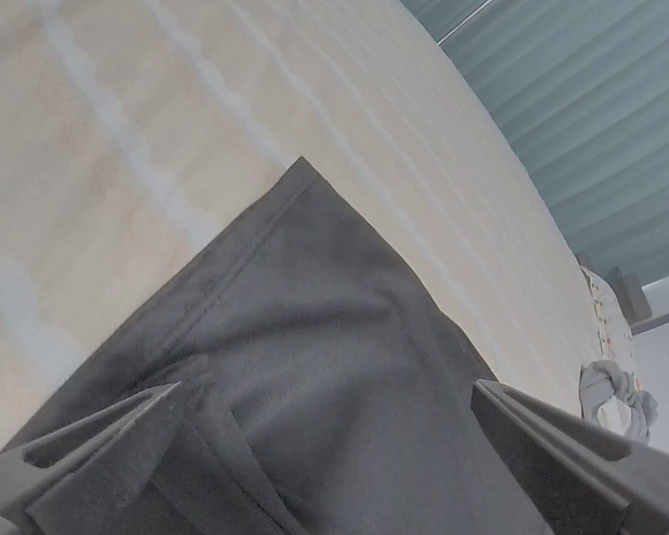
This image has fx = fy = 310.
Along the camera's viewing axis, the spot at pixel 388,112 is 13.0in out.
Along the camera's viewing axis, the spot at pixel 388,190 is 10.3in out.
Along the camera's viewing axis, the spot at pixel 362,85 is 12.3in out.
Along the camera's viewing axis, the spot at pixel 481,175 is 20.0in out.
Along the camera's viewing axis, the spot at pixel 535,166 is 53.8in out.
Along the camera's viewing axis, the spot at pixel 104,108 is 4.6in out.
